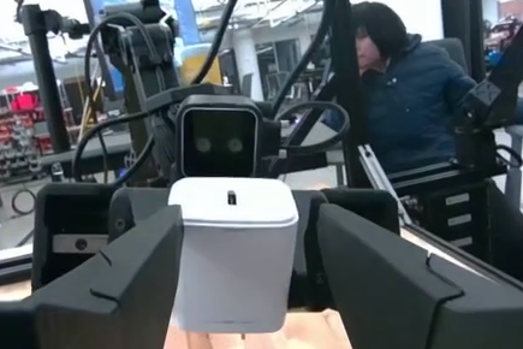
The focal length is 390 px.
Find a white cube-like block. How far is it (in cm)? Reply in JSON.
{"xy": [239, 211], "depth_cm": 10.6}
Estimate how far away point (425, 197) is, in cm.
67.7
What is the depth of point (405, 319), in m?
0.07
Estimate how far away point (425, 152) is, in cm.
123.3
